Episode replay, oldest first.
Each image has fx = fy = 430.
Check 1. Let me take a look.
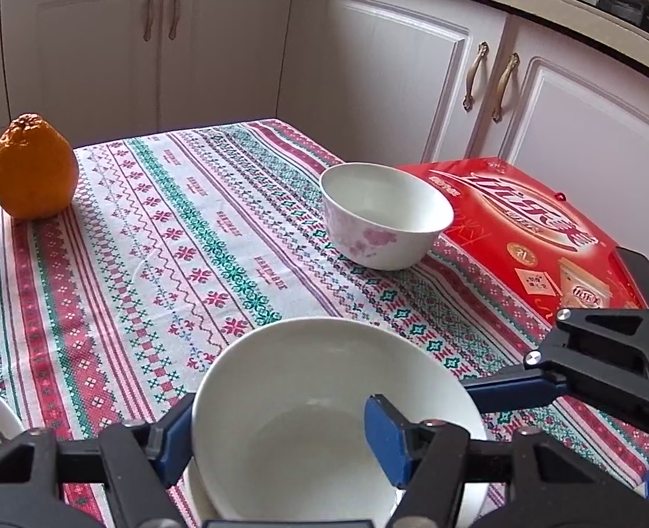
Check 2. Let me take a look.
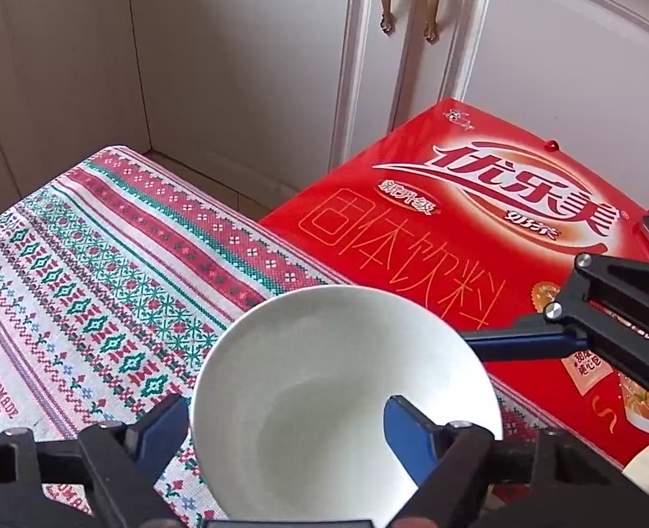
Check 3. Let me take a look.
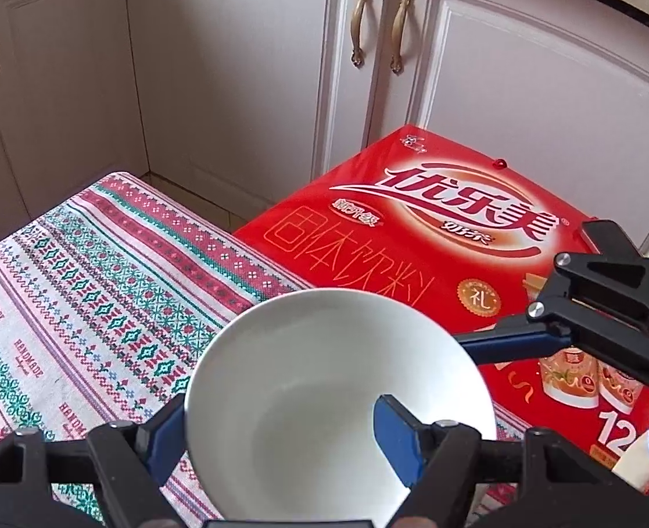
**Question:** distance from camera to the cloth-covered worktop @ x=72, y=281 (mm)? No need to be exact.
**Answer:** 296

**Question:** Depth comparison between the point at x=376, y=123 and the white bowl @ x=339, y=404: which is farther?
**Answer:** point at x=376, y=123

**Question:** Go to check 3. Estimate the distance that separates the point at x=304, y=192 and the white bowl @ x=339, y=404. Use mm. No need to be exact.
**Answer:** 274

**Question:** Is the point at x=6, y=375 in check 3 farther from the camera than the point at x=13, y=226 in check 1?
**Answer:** no

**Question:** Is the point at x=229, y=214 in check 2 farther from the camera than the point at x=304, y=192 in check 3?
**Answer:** no

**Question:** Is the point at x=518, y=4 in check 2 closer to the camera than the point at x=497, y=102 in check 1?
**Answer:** yes

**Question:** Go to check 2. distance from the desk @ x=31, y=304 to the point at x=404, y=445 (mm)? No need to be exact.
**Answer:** 218

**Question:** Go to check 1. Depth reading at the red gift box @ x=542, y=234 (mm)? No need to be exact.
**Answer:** 498

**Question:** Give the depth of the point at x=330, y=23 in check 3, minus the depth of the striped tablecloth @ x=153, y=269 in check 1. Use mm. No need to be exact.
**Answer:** 309

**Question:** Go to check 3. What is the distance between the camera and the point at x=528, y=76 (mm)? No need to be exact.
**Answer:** 510

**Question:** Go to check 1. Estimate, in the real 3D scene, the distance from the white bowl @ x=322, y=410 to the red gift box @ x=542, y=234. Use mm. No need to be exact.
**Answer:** 437

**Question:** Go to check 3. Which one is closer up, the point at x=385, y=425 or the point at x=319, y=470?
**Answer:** point at x=385, y=425

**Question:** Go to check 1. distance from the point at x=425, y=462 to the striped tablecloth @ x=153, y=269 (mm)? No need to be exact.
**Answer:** 265

